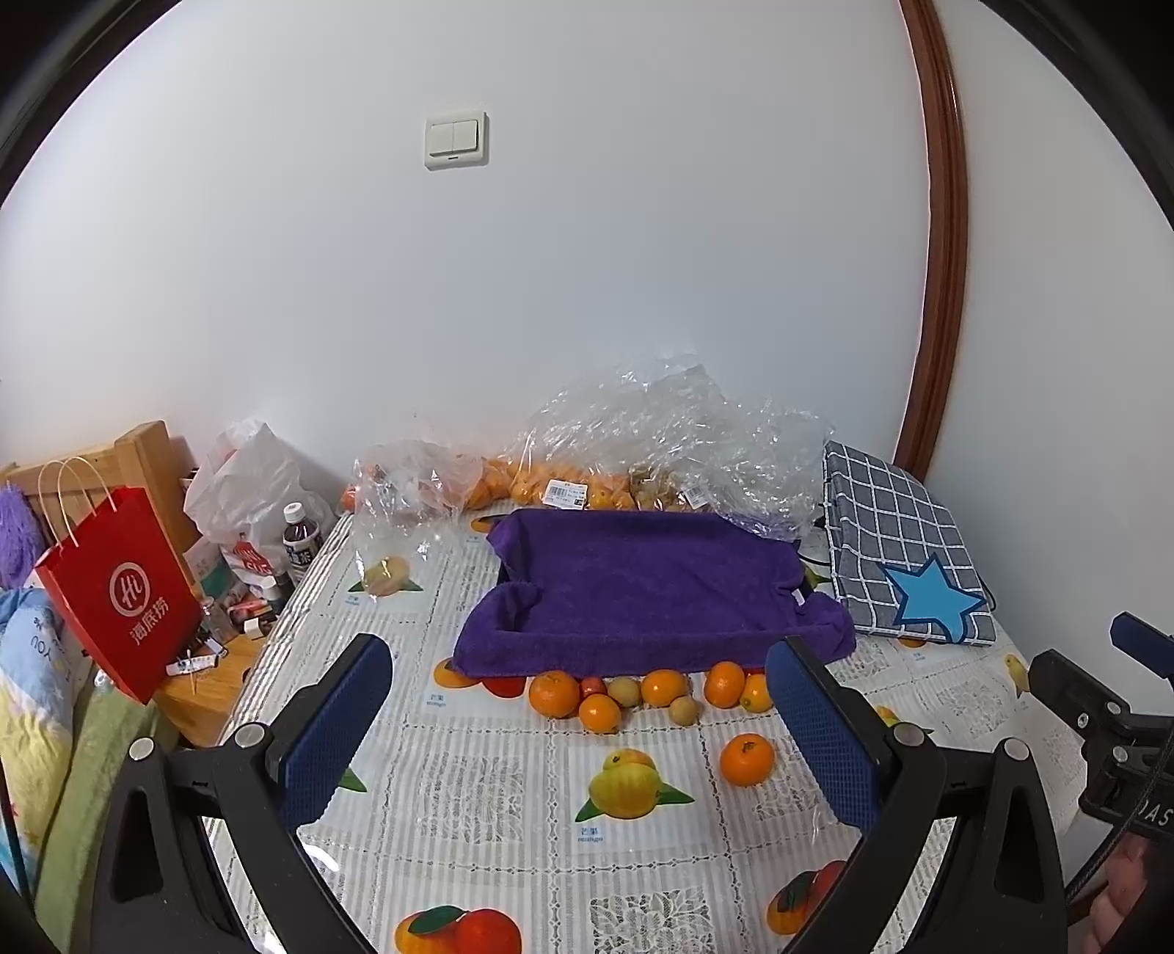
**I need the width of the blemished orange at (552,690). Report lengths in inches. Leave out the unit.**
1.6

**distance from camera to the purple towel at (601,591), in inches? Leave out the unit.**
18.7

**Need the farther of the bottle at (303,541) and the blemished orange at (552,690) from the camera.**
bottle

